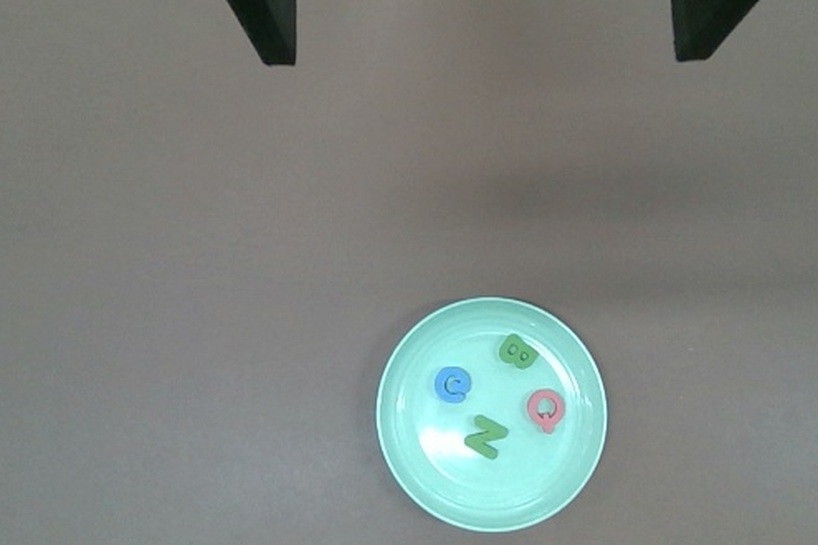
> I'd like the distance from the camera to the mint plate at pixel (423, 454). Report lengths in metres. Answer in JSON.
{"answer_m": 0.561}
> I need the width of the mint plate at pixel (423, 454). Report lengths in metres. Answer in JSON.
{"answer_m": 0.199}
